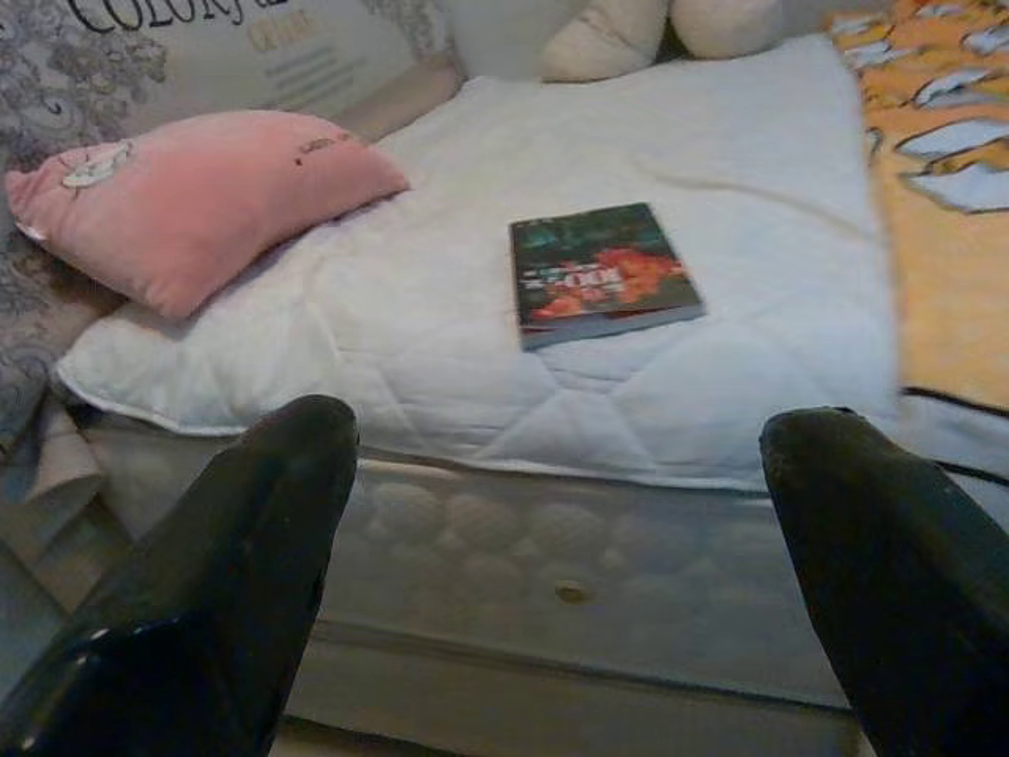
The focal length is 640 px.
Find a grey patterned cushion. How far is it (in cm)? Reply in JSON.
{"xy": [95, 65], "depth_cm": 75.4}
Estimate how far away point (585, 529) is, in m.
0.493
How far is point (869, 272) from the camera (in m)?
0.477
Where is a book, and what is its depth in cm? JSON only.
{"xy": [599, 273], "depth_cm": 54.4}
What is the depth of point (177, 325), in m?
0.617
